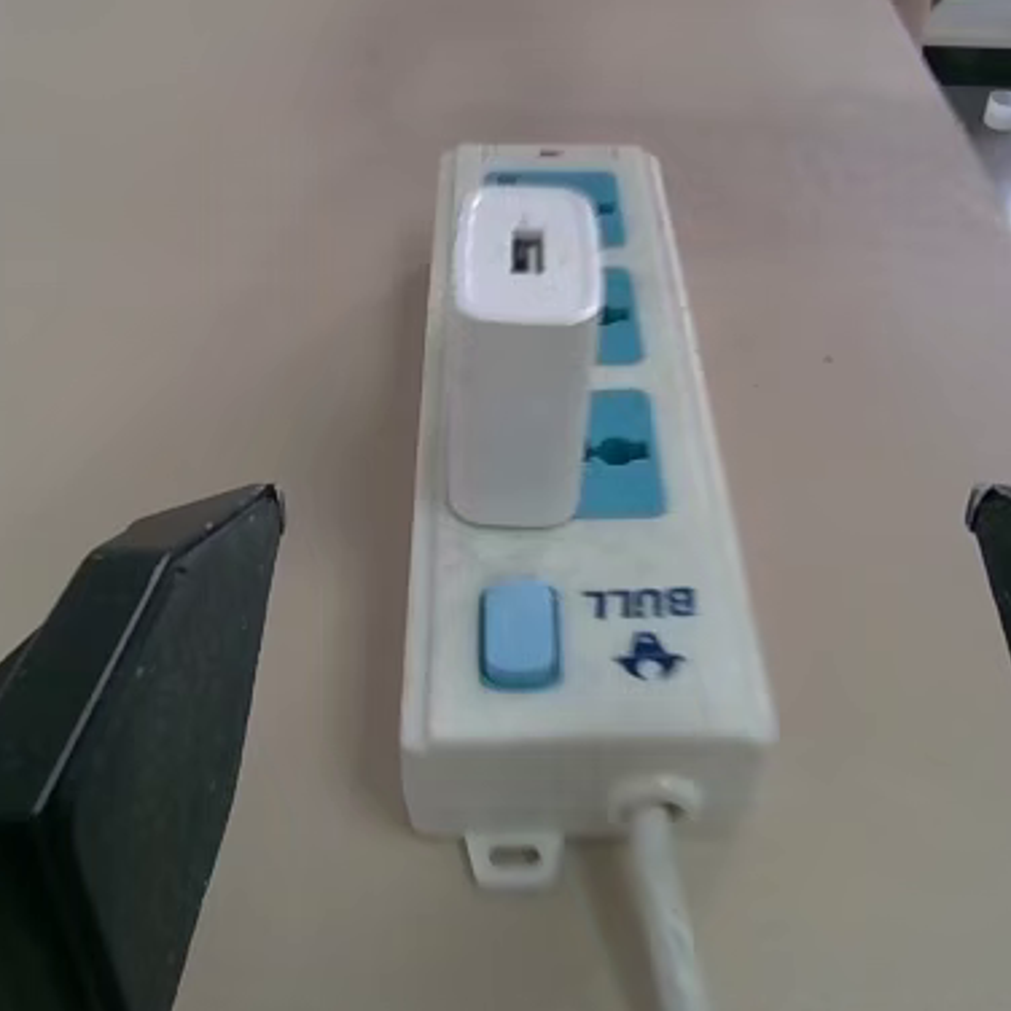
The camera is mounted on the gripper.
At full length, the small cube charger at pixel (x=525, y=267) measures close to 0.06 m.
